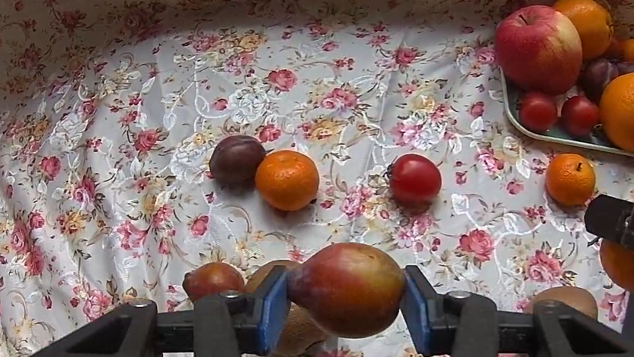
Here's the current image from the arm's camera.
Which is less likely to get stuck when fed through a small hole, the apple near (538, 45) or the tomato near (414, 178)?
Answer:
the tomato
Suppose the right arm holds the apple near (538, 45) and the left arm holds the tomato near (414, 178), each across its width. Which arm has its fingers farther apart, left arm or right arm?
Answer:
right arm
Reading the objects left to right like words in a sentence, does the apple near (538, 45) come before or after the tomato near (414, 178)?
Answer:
after
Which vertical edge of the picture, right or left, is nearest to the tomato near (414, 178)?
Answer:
right
